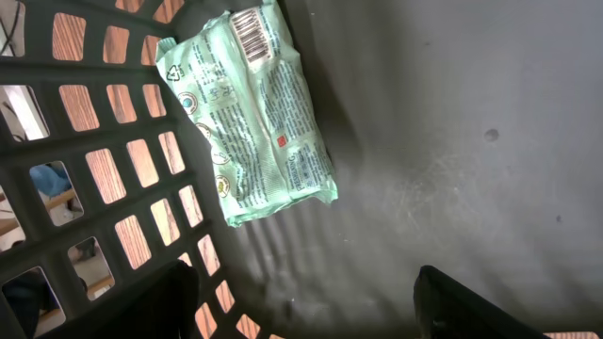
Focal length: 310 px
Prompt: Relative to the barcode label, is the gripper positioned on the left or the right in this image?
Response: Right

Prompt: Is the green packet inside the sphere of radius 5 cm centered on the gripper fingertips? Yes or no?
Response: No

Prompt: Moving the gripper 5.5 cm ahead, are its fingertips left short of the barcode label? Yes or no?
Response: Yes

